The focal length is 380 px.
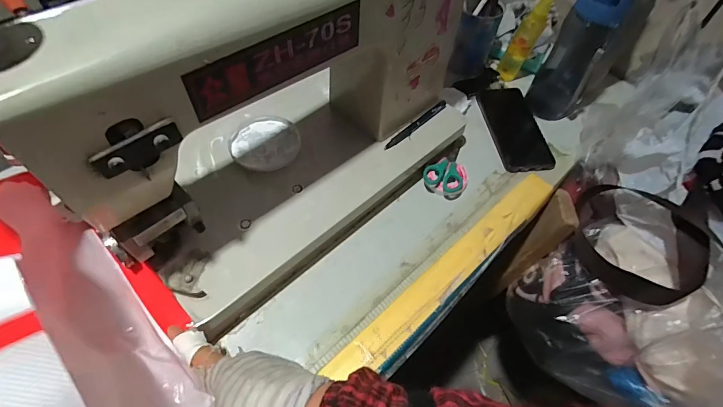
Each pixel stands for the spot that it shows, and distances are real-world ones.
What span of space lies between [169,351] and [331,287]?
0.592 feet

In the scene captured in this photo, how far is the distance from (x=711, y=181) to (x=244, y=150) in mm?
609

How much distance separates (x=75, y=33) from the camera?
9.44 inches

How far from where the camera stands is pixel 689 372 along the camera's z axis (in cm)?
46.8

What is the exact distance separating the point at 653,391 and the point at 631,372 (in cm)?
3.1

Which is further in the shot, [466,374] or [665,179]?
[466,374]

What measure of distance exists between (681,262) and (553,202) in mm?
169

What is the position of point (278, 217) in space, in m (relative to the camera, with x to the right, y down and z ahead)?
(-0.097, 0.017, 0.450)

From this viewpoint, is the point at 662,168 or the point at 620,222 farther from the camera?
the point at 620,222

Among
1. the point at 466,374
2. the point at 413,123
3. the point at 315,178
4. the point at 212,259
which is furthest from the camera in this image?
the point at 466,374

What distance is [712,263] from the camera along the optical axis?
476mm

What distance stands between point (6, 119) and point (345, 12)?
246 millimetres

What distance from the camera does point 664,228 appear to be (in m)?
0.522

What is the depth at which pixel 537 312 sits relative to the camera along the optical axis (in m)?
0.584

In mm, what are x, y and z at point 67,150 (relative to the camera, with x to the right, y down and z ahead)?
(-187, -34, 244)

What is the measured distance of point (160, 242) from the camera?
0.414 metres

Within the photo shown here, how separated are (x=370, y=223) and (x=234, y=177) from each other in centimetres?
18.4

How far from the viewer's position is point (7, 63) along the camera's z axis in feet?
0.720

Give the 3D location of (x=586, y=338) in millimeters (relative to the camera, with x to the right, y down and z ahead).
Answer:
(337, 202, 573)

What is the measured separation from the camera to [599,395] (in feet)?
1.891

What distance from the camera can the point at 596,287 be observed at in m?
0.543

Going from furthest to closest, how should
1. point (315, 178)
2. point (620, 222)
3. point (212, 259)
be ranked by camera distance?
1. point (620, 222)
2. point (315, 178)
3. point (212, 259)

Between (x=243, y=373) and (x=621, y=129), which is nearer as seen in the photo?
(x=243, y=373)
